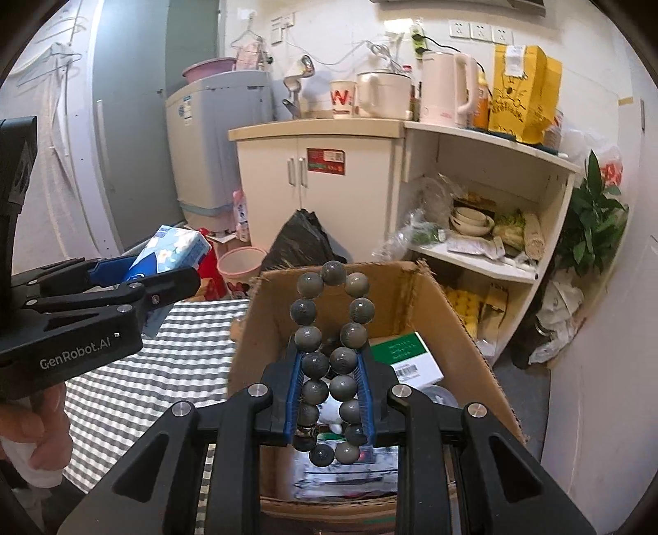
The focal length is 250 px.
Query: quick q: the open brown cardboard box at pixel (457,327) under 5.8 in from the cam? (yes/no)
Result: No.
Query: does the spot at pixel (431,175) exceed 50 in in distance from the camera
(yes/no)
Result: No.
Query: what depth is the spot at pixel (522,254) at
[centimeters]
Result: 59.7 cm.
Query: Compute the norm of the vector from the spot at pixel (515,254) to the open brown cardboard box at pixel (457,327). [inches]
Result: 23.2 in.
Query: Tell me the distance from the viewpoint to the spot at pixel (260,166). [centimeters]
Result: 91.3 cm.
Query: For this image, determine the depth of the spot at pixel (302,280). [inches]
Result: 4.4 in.
